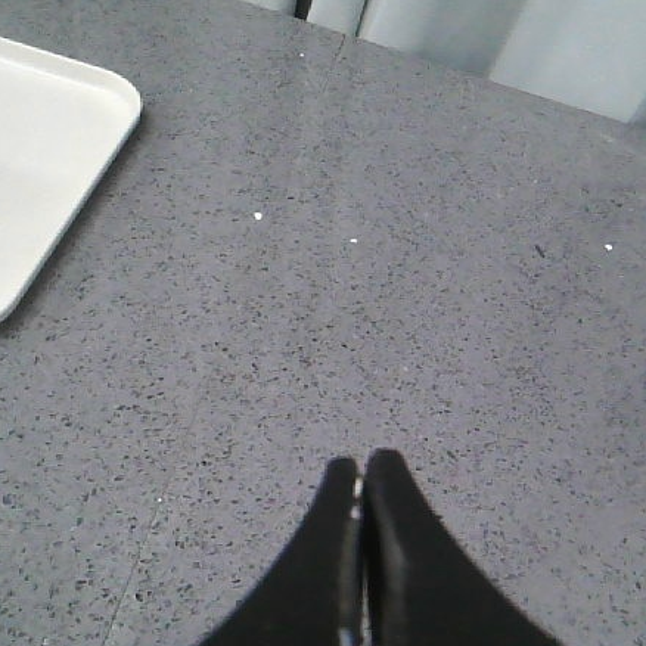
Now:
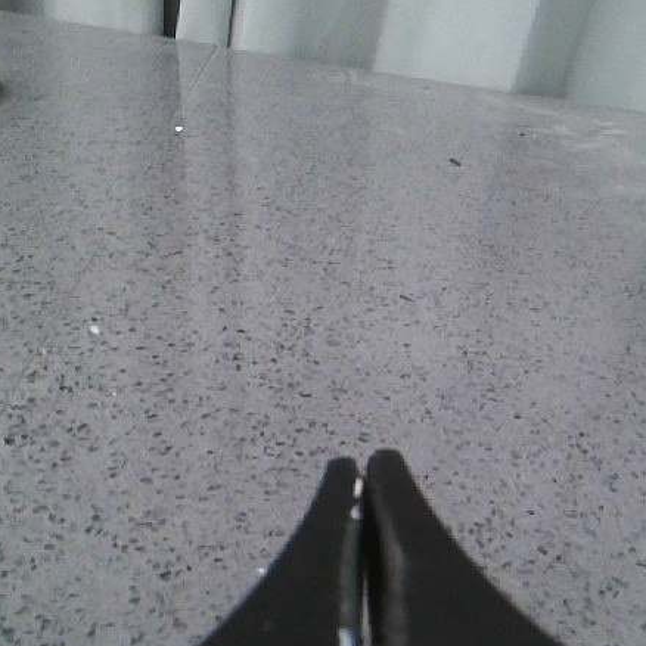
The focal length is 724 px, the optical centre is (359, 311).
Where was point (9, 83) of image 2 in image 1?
[152, 108]
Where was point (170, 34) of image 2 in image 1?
[302, 15]
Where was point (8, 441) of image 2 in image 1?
[141, 599]
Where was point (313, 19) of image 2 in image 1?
[445, 19]
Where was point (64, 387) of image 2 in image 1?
[181, 544]
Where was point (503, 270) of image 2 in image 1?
[544, 424]
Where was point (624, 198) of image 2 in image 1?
out of view
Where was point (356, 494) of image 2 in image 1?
on the gripper
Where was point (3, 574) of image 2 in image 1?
out of view
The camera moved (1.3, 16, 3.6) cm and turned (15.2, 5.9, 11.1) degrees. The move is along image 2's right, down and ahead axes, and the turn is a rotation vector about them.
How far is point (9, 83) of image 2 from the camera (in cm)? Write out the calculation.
Same point in image 1: (152, 108)
Lens distortion: small
Corrected for the turn = (152, 108) rotated by (-15.2, -5.9, -11.1) degrees = (59, 351)
Parallax in y = 351 - 83 = 268 px
Pixels from centre = 351 - 311 = 40 px
Depth = (focal length * move down - pixels from centre * move ahead) / parallax = (724 * 16 - 40 * 3.6) / 268 = (11584 - 144) / 268 = 11440 / 268 = 42.7 cm
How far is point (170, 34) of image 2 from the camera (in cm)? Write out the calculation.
Same point in image 1: (302, 15)
Lens distortion: small
Corrected for the turn = (302, 15) rotated by (-15.2, -5.9, -11.1) degrees = (197, 240)
Parallax in y = 240 - 34 = 206 px
Pixels from centre = 240 - 311 = -71 px
Depth = (focal length * move down - pixels from centre * move ahead) / parallax = (724 * 16 - (-71) * 3.6) / 206 = (11584 - (-255.6)) / 206 = 11839.6 / 206 = 57.5 cm
